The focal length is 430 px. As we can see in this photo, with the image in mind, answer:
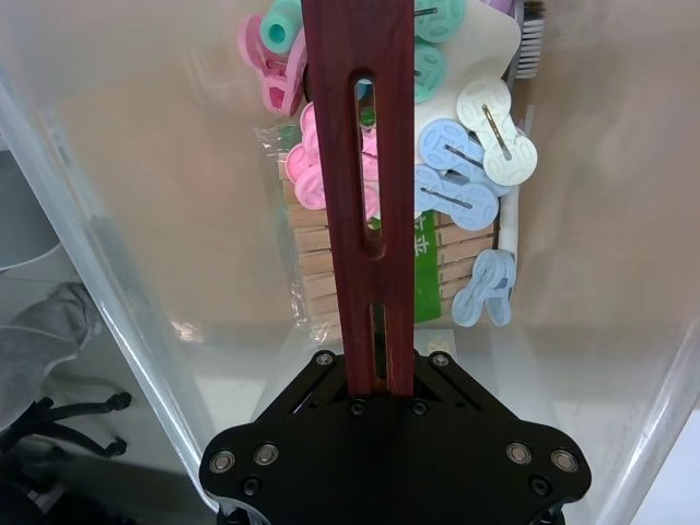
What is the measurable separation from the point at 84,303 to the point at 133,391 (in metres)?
0.498

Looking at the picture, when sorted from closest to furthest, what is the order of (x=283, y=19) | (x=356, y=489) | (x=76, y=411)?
(x=356, y=489), (x=283, y=19), (x=76, y=411)

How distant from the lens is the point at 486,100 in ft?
0.642

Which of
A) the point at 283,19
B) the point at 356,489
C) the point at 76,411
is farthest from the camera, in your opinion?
the point at 76,411

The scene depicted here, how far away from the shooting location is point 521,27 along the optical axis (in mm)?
188

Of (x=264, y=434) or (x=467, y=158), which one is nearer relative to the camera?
(x=264, y=434)

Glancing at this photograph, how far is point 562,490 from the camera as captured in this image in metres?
0.100

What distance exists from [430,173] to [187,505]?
6.731 feet

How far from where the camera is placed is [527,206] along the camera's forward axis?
10.22 inches

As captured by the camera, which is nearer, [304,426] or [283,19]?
[304,426]

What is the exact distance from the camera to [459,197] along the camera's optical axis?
0.216 metres

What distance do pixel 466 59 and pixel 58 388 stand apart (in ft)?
6.036

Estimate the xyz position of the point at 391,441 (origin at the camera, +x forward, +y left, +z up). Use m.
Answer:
(0.113, -0.011, -0.047)

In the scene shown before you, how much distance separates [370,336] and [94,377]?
163.6 cm

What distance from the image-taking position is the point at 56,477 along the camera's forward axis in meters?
1.965

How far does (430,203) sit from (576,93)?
0.093 metres

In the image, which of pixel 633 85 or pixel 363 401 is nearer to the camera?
pixel 363 401

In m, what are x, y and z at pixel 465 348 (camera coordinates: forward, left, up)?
(0.308, -0.085, -0.061)

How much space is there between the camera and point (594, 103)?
0.716 ft

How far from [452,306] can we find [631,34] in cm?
16.9

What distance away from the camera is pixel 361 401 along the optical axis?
126 mm

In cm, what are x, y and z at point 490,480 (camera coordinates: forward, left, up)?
(10.2, -3.4, -5.2)

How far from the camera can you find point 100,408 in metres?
1.443
